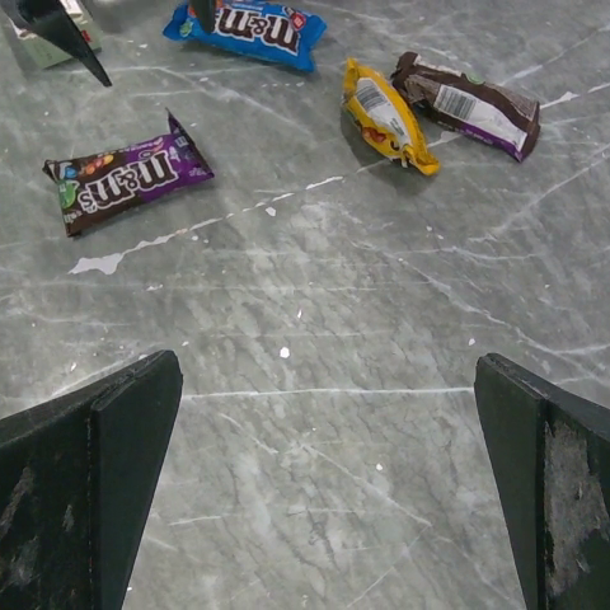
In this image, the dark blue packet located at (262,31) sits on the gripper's left.
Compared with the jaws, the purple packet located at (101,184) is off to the left.
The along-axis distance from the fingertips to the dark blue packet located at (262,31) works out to 356 millimeters.
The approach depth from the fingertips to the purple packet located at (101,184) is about 212 millimeters.
